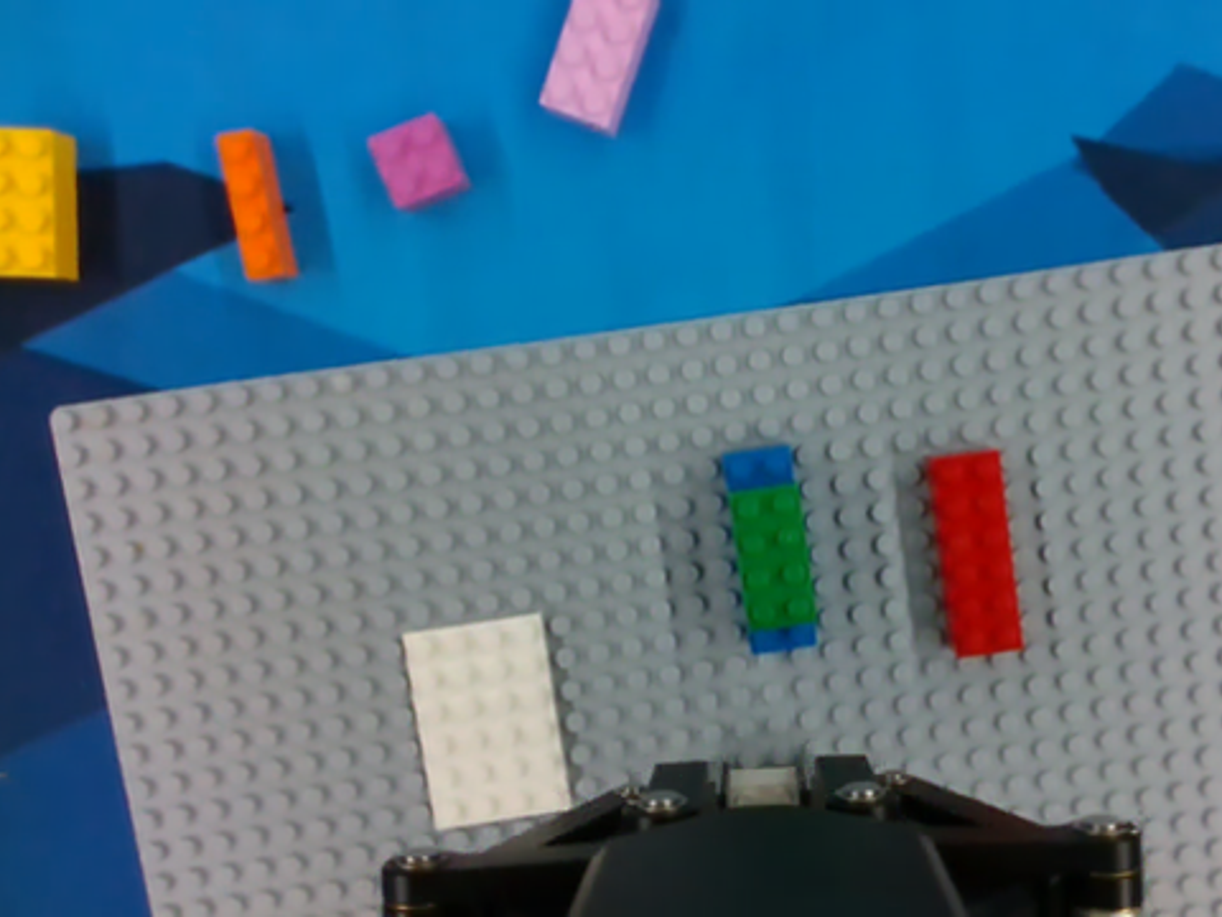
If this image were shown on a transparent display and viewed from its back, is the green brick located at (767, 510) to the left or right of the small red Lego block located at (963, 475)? right
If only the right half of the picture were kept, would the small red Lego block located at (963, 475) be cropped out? no
